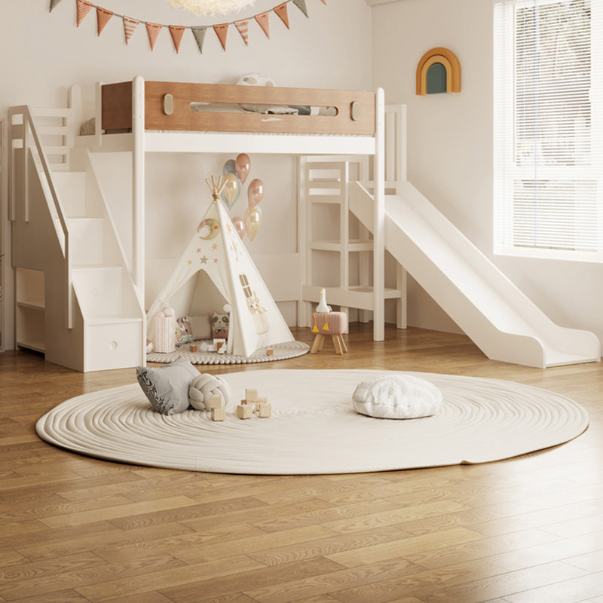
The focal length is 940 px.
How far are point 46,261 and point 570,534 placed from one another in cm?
345

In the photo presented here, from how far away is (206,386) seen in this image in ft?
12.4

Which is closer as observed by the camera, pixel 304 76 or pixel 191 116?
pixel 191 116

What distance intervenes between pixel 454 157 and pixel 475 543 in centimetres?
423

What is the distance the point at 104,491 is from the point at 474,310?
296 centimetres

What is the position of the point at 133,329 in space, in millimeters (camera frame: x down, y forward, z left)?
(143, 4887, 873)

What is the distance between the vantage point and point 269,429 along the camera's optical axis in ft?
11.6

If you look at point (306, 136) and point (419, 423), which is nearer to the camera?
point (419, 423)

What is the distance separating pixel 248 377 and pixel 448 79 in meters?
2.74

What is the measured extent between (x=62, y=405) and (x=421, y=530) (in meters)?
2.00

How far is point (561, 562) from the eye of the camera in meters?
2.24

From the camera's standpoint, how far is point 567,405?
156 inches

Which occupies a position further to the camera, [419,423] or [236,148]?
[236,148]

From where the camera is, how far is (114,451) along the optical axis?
3.22 metres

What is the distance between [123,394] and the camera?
4152 millimetres

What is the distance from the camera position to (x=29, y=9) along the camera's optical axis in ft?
18.1

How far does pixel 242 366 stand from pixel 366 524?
254cm

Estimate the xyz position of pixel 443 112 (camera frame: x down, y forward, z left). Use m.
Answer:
(-1.27, 6.32, -0.96)

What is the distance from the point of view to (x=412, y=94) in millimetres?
6555

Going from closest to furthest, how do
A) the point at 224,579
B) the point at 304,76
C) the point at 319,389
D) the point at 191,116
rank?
the point at 224,579 → the point at 319,389 → the point at 191,116 → the point at 304,76

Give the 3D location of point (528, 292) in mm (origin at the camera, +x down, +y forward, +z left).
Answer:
(-53, 5781, -1395)

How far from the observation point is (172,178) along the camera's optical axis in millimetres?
6137

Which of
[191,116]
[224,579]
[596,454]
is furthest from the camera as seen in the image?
[191,116]
